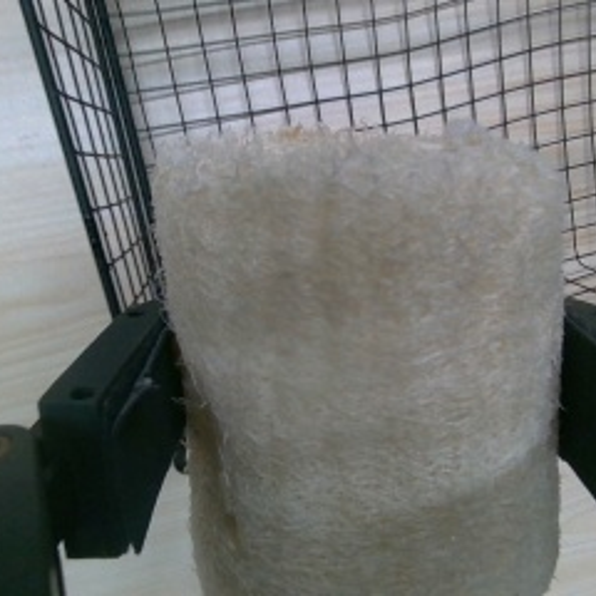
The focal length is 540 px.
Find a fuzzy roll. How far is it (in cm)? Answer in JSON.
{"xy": [358, 244], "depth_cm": 6.7}
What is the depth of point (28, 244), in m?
0.197
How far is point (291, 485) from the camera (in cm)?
7.5
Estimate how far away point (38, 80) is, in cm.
18.6
